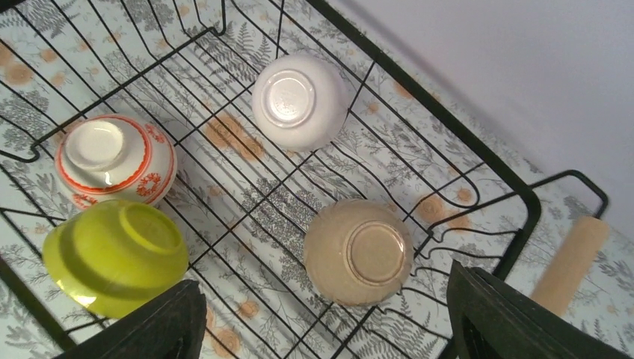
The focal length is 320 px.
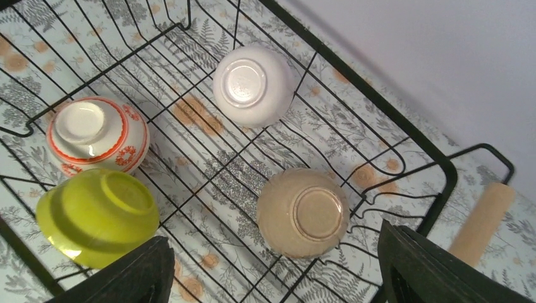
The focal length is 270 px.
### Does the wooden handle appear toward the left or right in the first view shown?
right

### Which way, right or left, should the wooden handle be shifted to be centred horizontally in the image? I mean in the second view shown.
left

